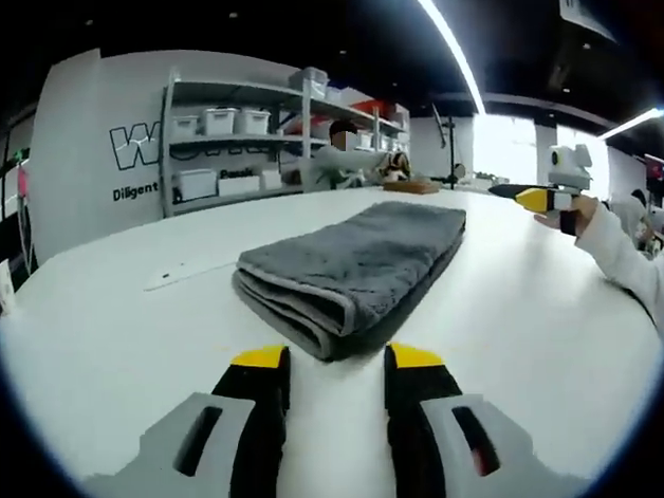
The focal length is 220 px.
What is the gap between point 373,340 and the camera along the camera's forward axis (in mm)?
129

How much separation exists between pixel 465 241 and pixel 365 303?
0.28 metres

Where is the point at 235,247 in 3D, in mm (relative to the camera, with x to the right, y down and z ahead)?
(-142, -2, 308)

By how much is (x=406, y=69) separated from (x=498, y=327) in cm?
434.8

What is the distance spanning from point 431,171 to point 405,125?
1683 mm

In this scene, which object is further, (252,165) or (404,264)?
(252,165)

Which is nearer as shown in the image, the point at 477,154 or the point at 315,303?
the point at 315,303

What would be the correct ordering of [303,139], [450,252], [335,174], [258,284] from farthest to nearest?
[303,139], [335,174], [450,252], [258,284]

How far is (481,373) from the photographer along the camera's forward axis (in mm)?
89

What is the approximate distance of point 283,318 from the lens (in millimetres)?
149

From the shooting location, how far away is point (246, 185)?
2.19 meters

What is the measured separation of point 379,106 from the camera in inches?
167.51

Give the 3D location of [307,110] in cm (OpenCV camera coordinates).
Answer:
(-28.3, -154.7, 216.1)

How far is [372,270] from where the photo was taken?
0.523 feet

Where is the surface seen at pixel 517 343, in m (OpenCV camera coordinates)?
(0.124, 0.064, 0.102)

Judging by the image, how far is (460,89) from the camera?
3.38 m

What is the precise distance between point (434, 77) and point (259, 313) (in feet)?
15.92

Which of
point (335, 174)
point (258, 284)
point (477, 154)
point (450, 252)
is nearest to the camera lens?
point (258, 284)

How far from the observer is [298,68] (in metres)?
2.60

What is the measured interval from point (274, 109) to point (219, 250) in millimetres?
2946

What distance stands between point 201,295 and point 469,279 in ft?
0.85

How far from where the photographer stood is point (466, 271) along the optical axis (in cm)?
21.2
